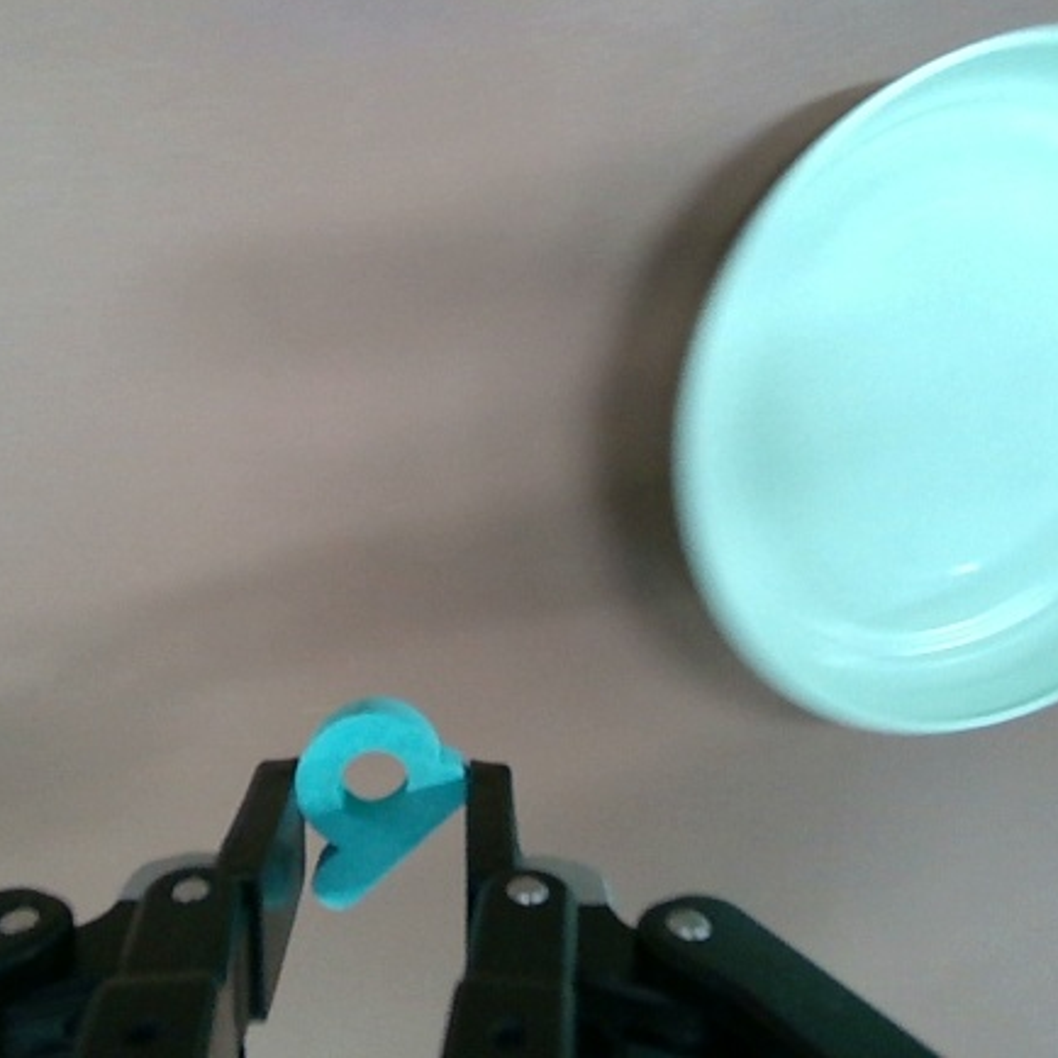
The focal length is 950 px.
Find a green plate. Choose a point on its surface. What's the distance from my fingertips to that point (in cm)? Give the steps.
Where the fingertips would meet: at (387, 820), depth ≈ 16.4 cm
Green plate: at (949, 405), depth ≈ 28.0 cm
Ahead = object depth - fingertip depth = 28.0 - 16.4 = 11.6 cm
Right of the fingertips ≈ 16.0 cm
Down from the fingertips ≈ -8.1 cm
Total distance = √(ahead² + right² + down²) = √(11.6² + 16.0² + (-8.1)²) = 21.4 cm
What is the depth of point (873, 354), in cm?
27.0
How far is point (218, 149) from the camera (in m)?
0.224
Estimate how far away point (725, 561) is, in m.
0.255
